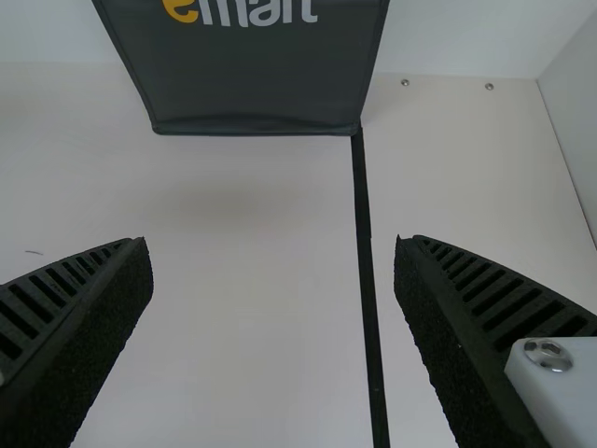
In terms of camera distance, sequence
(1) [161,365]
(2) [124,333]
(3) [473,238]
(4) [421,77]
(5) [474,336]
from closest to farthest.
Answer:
1. (5) [474,336]
2. (2) [124,333]
3. (1) [161,365]
4. (3) [473,238]
5. (4) [421,77]

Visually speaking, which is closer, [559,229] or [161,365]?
[161,365]

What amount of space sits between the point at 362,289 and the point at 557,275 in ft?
0.837

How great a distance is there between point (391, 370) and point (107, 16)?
0.477m

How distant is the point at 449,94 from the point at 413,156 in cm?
14.4

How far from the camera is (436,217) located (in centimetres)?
49.0

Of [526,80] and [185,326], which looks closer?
[185,326]

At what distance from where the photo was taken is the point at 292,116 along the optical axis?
502 mm

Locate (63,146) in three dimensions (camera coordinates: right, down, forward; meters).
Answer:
(-0.331, -0.109, 0.510)

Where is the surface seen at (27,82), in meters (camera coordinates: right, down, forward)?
(-0.417, -0.216, 0.556)

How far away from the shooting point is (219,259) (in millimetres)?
450

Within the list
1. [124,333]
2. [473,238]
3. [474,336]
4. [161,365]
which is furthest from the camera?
[473,238]

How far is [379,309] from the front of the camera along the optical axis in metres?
0.433

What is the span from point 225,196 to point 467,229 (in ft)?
1.066

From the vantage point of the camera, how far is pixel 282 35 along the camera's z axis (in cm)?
37.9

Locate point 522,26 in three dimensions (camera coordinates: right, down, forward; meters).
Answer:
(0.323, -0.285, 0.524)

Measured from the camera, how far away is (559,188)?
520 mm

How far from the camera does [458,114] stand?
568 millimetres

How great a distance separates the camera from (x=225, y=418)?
378 mm

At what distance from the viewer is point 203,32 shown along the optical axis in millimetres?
372

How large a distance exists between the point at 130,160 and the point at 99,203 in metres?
0.074

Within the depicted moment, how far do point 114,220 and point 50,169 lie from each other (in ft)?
0.415

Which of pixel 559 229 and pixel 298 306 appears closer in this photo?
pixel 298 306
